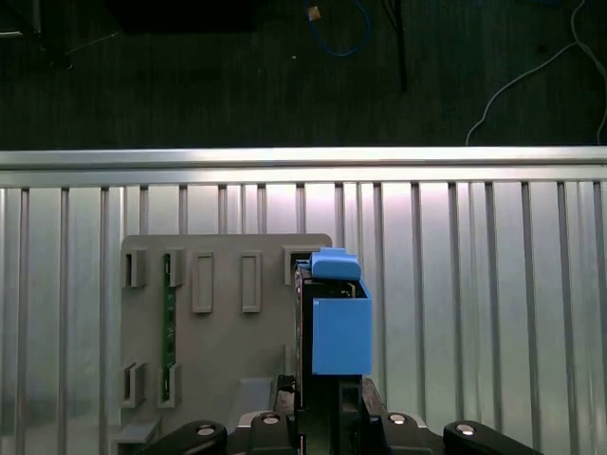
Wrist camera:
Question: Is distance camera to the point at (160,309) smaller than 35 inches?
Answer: Yes

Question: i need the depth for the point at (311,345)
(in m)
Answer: Approx. 0.124 meters

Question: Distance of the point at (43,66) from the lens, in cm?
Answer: Approx. 118.5 centimeters

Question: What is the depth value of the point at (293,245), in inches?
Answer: Approx. 14.6 inches

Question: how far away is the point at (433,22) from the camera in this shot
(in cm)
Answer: Approx. 124.0 centimeters

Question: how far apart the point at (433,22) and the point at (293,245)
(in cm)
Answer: Approx. 121.0 centimeters

